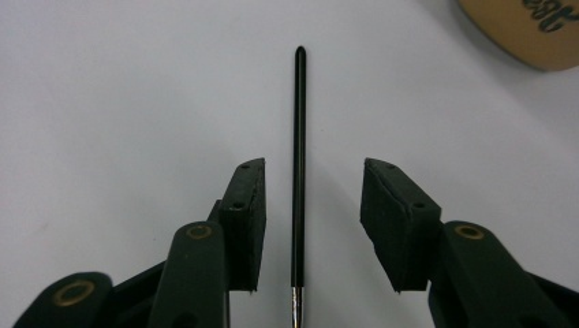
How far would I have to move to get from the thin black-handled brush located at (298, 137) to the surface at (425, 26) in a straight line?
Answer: 8.9 centimetres
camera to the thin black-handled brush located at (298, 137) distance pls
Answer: 14.4 centimetres
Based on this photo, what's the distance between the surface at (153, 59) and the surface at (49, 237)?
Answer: 9.8 centimetres
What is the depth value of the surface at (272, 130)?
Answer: 14.5 centimetres
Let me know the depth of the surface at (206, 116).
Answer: 14.7 centimetres
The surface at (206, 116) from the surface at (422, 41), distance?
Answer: 11.7 centimetres
